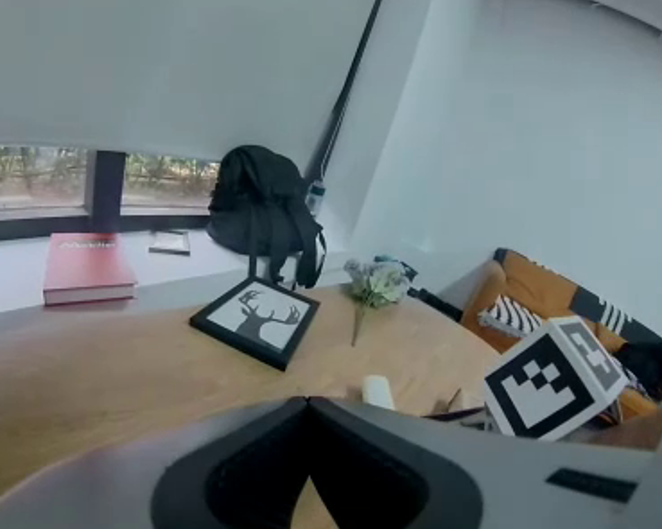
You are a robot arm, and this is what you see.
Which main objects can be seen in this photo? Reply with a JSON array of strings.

["red book", "black backpack", "framed deer picture", "bunch of flowers", "cube with black-and-white markers", "orange sofa", "striped cushion", "table", "robot gripper"]

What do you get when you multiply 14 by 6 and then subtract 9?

You get 75, since 14 times 6 is 84 and 84 minus 9 is 75.

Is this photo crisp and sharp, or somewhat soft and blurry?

Somewhat soft and blurry

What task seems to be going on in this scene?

A gripper seems to be held over a table of objects, perhaps about to pick up or arrange something.

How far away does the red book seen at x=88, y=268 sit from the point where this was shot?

39.5cm

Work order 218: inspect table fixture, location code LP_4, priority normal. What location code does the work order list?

The work order lists location code LP_4.

